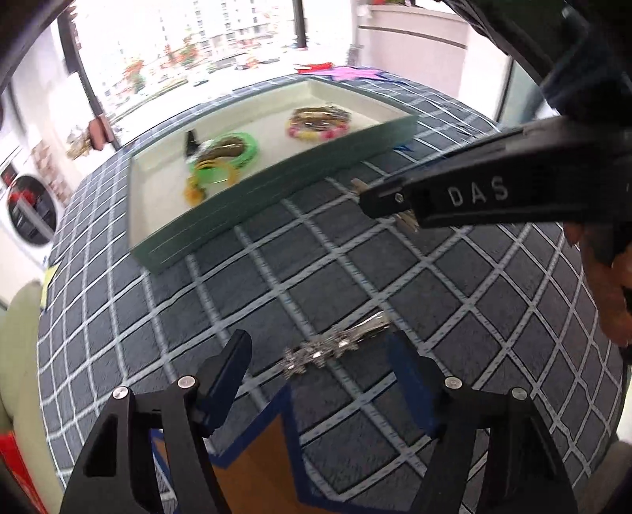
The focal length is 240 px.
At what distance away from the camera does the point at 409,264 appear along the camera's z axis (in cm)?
14.7

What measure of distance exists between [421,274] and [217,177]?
18.3 cm

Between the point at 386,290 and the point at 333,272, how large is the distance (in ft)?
0.11

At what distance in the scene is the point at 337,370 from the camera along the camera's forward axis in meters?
0.12

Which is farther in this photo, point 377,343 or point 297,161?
point 297,161

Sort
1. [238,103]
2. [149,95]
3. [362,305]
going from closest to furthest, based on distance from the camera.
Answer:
[362,305]
[238,103]
[149,95]

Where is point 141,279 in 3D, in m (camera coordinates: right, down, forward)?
(-0.141, 0.007, 0.157)

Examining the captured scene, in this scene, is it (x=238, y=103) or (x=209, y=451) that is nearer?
(x=209, y=451)

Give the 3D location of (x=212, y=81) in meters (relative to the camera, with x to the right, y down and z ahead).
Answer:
(-0.840, -1.495, 1.359)

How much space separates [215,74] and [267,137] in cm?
192.7

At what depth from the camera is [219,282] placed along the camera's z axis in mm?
150

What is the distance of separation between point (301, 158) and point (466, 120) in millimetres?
290

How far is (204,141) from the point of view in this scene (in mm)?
259

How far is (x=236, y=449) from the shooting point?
0.10m

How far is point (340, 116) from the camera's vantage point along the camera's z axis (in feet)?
0.76

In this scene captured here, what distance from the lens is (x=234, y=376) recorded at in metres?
0.08

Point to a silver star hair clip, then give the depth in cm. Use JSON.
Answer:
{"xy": [335, 348], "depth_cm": 12.0}

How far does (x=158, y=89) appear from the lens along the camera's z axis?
1.16 m

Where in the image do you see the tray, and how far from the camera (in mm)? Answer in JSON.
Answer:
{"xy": [276, 189], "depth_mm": 174}
